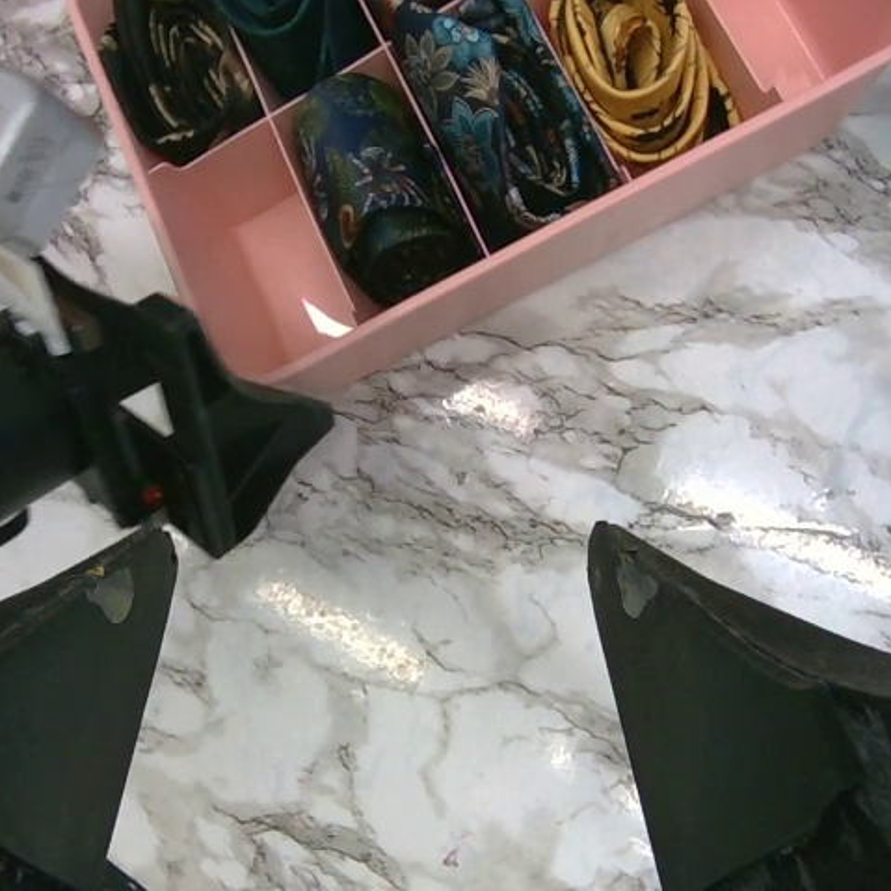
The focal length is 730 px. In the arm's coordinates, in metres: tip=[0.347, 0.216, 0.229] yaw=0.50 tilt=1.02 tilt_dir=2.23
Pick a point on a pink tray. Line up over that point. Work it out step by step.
Pink tray: at (292, 324)
Going straight down, the gripper lands at: (508, 542)
Offset right in the image ≈ -0.107 m
Offset up in the image ≈ 0.114 m
Image right, in the arm's axes = (cos(yaw), sin(yaw)) = (cos(0.50), sin(0.50)) = (0.878, 0.479)
Image up, in the arm's axes = (-sin(yaw), cos(yaw)) = (-0.479, 0.878)
Move = offset right × image right + offset up × image up = -0.107 × (0.878, 0.479) + 0.114 × (-0.479, 0.878) = (-0.149, 0.049) m
Target = tip + move = (0.347, 0.216) + (-0.149, 0.049) = (0.198, 0.265) m
Length of the move = √((-0.149)² + 0.049²) = 0.157 m
Lined up to begin with (within 0.02 m)? 0.157 ≥ 0.02, so no
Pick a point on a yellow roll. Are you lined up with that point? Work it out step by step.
Yellow roll: at (648, 80)
Going straight down, the gripper lands at: (508, 542)
Offset right in the image ≈ 0.072 m
Offset up in the image ≈ 0.182 m
Image right, in the arm's axes = (cos(yaw), sin(yaw)) = (cos(0.50), sin(0.50)) = (0.878, 0.479)
Image up, in the arm's axes = (-sin(yaw), cos(yaw)) = (-0.479, 0.878)
Move = offset right × image right + offset up × image up = 0.072 × (0.878, 0.479) + 0.182 × (-0.479, 0.878) = (-0.024, 0.194) m
Target = tip + move = (0.347, 0.216) + (-0.024, 0.194) = (0.323, 0.410) m
Length of the move = √((-0.024)² + 0.194²) = 0.195 m
Lined up (within 0.02 m)? 0.195 ≥ 0.02, so no
